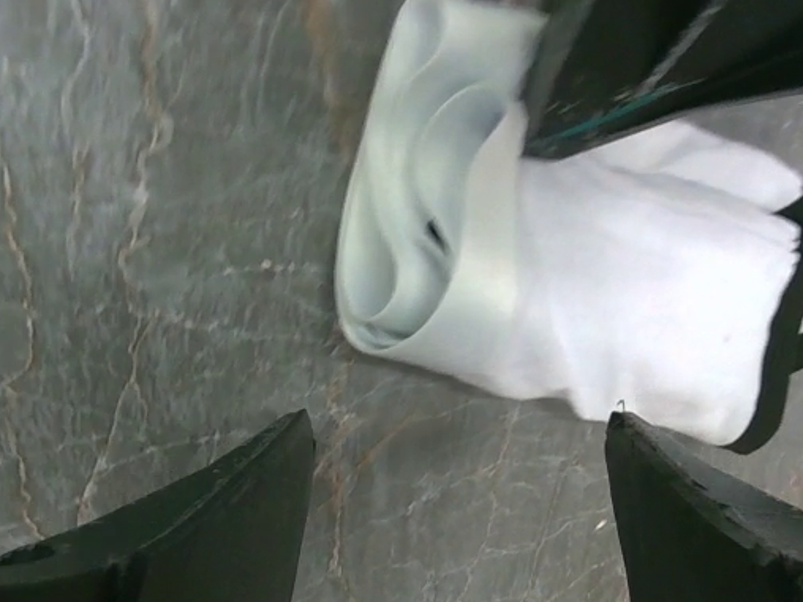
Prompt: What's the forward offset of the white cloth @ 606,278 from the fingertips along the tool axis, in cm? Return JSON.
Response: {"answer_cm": 5.7}

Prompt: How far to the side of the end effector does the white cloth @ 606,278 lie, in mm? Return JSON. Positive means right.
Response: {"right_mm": 42}

